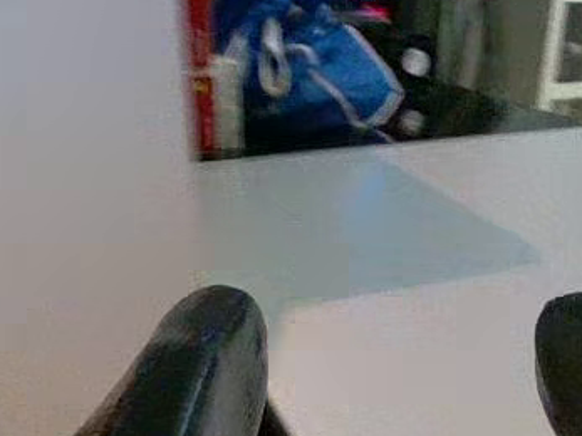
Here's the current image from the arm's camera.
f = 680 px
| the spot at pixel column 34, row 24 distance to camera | 23 cm |
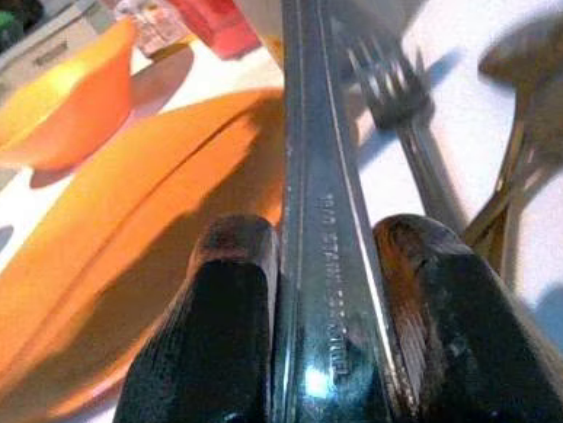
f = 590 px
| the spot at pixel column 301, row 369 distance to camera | 7 cm |
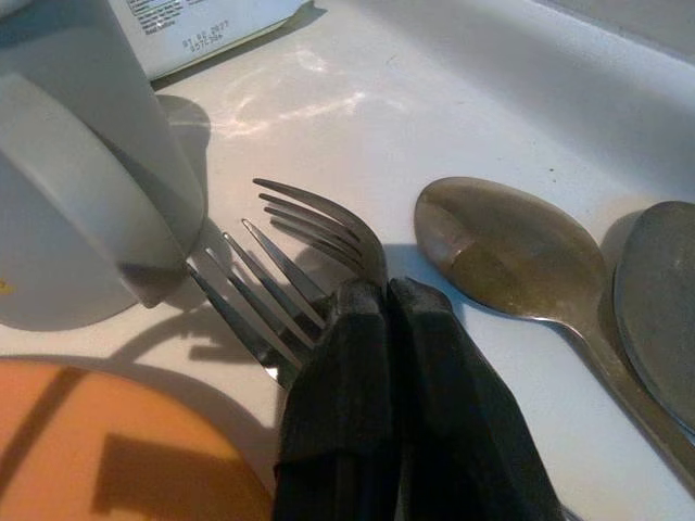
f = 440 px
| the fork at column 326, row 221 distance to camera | 15 cm |
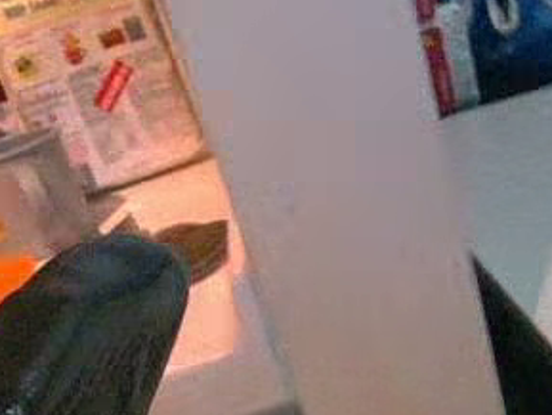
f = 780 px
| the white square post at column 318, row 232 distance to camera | 33 cm |
